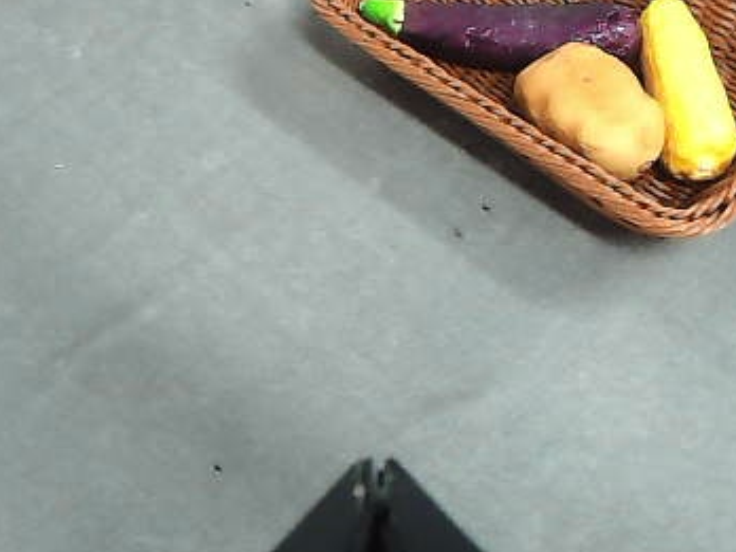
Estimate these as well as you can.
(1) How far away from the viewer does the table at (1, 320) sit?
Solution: 55.7 cm
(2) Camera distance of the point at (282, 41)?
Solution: 65.6 cm
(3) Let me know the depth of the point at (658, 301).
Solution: 52.6 cm
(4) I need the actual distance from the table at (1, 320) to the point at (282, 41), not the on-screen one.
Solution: 26.0 cm
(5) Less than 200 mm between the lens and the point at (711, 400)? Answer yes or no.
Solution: no
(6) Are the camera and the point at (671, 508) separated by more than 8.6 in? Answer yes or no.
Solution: yes
